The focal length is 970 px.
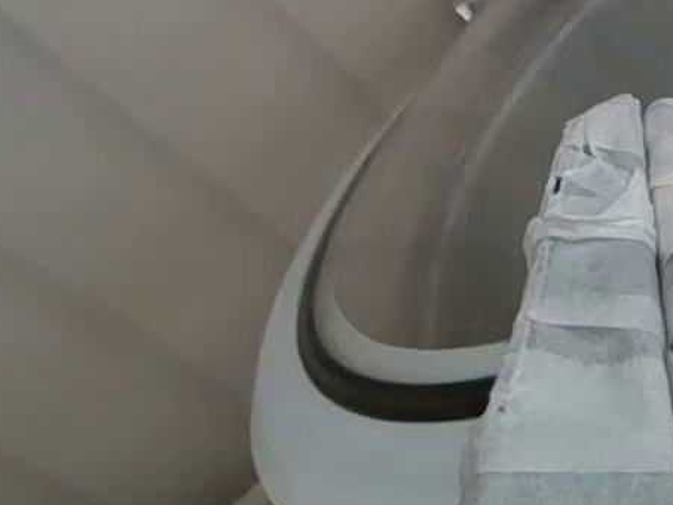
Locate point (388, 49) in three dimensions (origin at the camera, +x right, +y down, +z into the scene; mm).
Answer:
(24, -92, 441)

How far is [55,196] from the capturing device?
1.403 ft

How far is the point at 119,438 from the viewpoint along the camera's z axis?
1.581 ft

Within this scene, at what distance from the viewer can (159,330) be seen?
0.47m

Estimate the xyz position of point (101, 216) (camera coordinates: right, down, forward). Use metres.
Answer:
(-0.094, -0.016, 0.436)

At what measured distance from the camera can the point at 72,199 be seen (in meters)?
0.43

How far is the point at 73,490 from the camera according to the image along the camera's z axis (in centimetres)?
48.7

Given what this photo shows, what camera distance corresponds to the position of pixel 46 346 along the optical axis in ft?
1.49

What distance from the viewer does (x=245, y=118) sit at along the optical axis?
1.431 ft

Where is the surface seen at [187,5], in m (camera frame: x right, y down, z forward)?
(-0.058, -0.101, 0.409)

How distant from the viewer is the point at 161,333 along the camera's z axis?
18.37 inches

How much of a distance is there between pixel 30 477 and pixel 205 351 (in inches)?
3.59

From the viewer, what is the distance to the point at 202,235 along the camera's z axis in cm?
45.3
